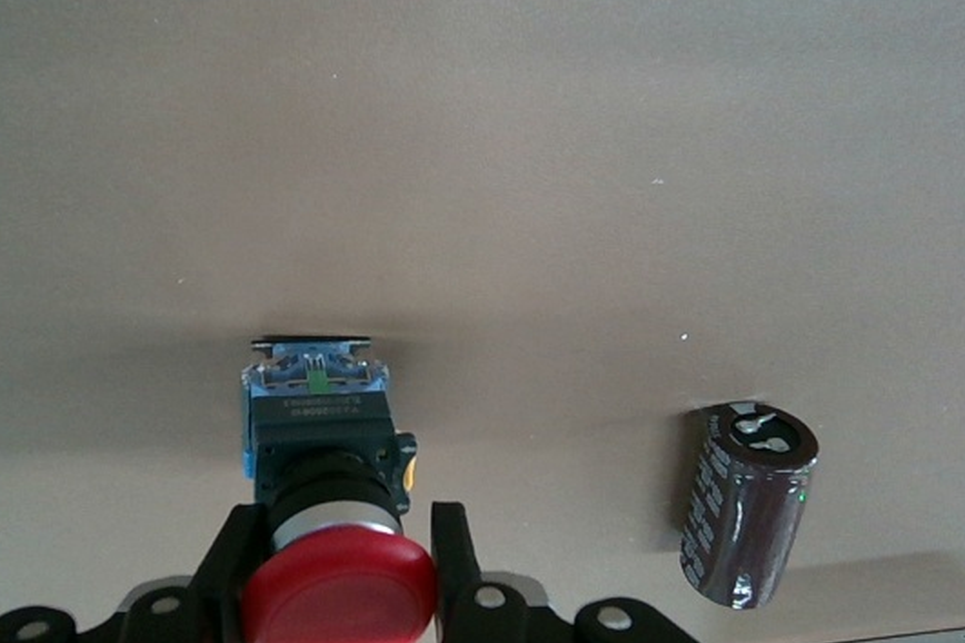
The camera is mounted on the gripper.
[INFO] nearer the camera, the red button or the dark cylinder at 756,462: red button
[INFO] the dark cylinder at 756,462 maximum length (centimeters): 6.6
